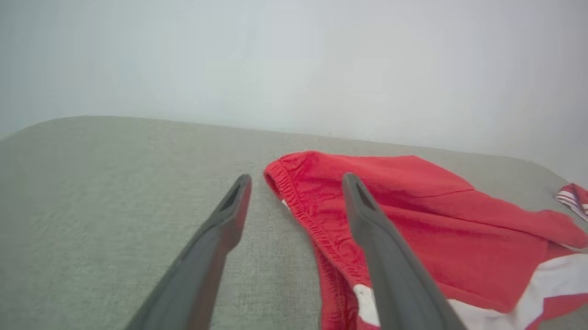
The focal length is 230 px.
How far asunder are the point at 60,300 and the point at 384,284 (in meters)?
0.211

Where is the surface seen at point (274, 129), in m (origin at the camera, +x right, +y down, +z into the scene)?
(-0.052, -0.117, 0.567)

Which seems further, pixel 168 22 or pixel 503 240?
pixel 168 22

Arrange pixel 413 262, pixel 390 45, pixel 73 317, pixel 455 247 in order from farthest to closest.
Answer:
pixel 390 45 > pixel 455 247 > pixel 73 317 > pixel 413 262

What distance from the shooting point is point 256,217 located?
22.3 cm

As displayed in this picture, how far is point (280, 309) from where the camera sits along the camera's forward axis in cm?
16.4

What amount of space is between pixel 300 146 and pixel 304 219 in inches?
6.45

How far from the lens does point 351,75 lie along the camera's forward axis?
50.4 cm

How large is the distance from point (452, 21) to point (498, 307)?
545 millimetres

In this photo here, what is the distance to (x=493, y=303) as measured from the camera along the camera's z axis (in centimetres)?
17.3

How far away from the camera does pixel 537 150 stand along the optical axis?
0.687m

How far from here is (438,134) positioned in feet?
2.036

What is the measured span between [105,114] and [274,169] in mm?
524

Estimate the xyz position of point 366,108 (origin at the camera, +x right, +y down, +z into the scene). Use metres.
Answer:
(0.181, -0.168, 0.555)

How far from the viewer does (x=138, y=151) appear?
27.9cm

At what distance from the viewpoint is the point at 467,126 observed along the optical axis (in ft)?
2.005

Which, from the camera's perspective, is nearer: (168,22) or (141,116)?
(168,22)

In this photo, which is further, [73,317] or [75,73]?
[75,73]

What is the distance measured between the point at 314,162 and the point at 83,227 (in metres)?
0.217

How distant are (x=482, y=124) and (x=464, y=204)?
562mm

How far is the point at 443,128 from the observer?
1.999ft

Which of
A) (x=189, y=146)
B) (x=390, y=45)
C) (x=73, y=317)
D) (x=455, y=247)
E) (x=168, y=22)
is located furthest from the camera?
(x=390, y=45)

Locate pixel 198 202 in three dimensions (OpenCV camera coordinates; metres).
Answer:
(-0.098, 0.028, 0.225)
